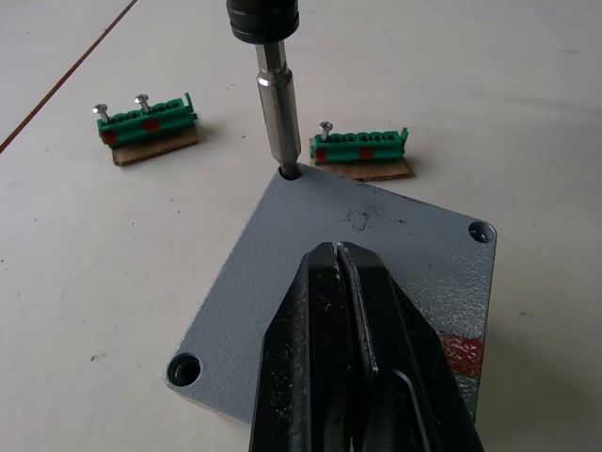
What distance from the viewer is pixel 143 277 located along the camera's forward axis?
0.16 meters

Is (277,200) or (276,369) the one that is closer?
(276,369)

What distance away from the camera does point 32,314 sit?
15.1cm

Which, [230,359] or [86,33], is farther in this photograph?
[86,33]

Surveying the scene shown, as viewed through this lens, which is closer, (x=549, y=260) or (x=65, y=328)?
(x=65, y=328)

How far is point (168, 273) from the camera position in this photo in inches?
6.39

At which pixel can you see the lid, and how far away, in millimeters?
[414,250], 111 millimeters

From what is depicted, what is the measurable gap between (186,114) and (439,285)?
6.06 inches

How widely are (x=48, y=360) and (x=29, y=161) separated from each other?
110mm

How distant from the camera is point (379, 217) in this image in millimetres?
116

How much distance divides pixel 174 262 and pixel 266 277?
0.08 m

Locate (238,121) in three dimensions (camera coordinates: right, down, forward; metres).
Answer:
(-0.036, -0.060, 0.213)

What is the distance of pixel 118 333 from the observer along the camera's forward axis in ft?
0.48

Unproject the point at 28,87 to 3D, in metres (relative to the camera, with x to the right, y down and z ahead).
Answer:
(-0.166, -0.084, 0.222)

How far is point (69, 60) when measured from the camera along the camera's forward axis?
23.7 cm

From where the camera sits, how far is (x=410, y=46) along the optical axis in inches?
10.05

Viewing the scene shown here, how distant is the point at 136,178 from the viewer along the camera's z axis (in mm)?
190

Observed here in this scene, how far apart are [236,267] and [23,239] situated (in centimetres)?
12.6
